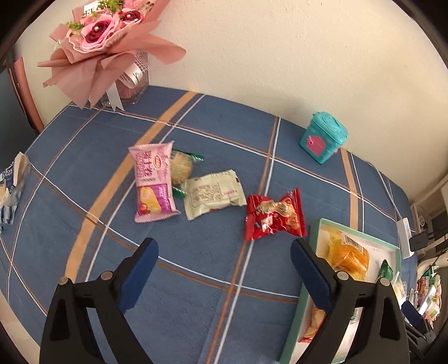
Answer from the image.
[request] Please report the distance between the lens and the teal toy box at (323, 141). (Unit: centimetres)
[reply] Roughly 28.7 cm.
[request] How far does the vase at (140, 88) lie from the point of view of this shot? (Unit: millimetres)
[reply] Roughly 349 mm.
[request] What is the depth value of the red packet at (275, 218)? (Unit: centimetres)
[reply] Roughly 21.1 cm.
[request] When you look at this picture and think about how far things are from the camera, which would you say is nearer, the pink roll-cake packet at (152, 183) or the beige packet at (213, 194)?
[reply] The pink roll-cake packet.
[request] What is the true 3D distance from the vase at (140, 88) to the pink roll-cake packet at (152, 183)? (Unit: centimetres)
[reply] Roughly 32.4 cm.
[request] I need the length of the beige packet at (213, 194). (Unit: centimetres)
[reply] Roughly 8.6 cm.
